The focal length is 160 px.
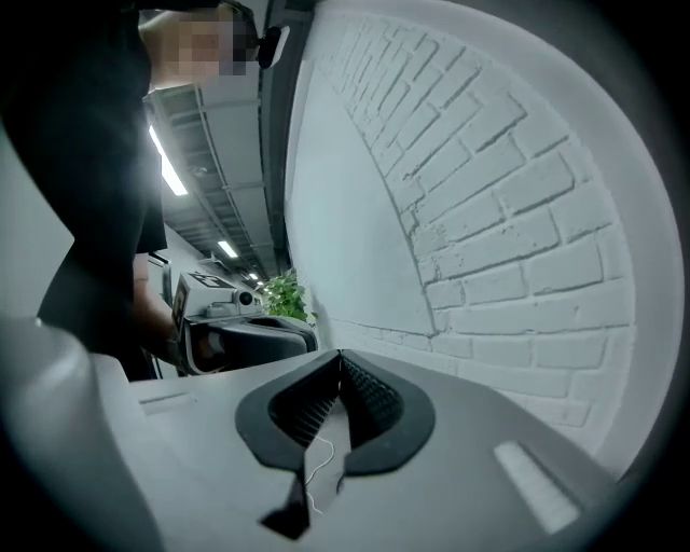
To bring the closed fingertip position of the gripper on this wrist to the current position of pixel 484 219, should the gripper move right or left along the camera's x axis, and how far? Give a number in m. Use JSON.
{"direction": "right", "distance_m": 0.243}

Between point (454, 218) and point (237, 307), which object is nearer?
point (237, 307)

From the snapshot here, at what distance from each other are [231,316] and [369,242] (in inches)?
18.90

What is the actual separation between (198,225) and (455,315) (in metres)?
4.080

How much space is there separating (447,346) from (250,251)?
4997mm

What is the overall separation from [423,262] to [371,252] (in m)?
0.221

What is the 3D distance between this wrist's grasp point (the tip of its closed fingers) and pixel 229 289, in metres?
0.151

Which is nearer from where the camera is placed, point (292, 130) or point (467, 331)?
point (467, 331)

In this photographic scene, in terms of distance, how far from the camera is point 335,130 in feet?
1.936

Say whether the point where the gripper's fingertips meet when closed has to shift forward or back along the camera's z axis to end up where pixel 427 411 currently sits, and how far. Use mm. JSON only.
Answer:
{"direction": "back", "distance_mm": 60}

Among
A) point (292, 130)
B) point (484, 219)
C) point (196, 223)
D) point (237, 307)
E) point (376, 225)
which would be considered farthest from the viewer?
point (196, 223)

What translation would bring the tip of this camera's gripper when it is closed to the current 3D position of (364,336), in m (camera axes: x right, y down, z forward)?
(0.099, 0.252, 0.644)

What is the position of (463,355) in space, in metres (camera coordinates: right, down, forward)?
(0.262, 0.182, 0.295)

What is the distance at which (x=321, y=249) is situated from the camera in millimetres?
1102

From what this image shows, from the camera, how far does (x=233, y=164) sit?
150.3 cm

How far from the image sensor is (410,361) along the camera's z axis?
0.467m

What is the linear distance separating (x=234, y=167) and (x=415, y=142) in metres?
2.212

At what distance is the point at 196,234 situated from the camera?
2.782 meters

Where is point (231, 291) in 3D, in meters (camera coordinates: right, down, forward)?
(-0.138, 0.022, 0.173)

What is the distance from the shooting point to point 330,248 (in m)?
0.945

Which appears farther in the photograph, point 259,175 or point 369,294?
point 259,175

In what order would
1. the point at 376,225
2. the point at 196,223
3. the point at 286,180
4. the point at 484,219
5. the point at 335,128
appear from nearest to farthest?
the point at 484,219 < the point at 376,225 < the point at 335,128 < the point at 286,180 < the point at 196,223

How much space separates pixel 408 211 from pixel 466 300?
0.243 metres

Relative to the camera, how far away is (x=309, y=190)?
1.113m

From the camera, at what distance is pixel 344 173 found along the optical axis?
614mm

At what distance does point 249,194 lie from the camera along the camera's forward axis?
2094mm

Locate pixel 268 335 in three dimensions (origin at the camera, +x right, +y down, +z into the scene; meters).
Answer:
(-0.058, 0.047, 0.112)
